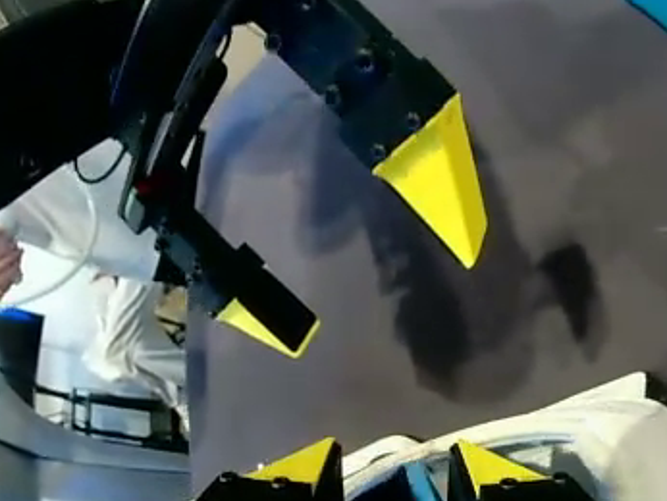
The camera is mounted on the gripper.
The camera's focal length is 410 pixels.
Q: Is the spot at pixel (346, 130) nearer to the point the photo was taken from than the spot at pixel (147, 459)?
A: yes
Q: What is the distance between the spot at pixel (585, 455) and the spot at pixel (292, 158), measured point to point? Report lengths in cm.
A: roughly 44.5 cm
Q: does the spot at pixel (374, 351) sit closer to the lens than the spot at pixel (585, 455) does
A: no
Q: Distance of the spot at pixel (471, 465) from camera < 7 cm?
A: no
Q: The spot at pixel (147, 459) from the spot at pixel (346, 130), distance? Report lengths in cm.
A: roughly 87.8 cm
